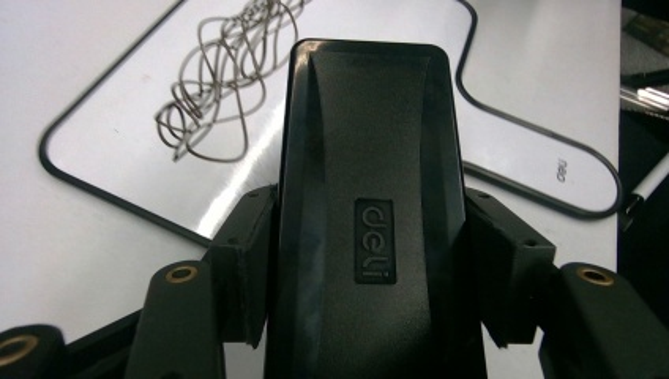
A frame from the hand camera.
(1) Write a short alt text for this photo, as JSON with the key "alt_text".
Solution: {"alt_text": "A black gripper holding a dark rectangular block above a white surface with a tangle of looping lines"}
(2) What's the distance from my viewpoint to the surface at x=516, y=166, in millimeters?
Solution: 166
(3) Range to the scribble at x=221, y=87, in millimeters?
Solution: 171
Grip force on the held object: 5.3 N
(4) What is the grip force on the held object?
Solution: 5.3 N
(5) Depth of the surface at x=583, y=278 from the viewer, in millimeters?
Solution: 61
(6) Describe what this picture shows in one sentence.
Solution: Two black gripper fingers hold a black deli-branded eraser over a white, dark-edged board with a messy tangle of looping lines near the top.
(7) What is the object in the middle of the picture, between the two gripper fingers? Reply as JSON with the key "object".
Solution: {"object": "black rectangular eraser"}
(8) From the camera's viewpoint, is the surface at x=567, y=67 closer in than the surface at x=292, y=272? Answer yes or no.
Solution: no
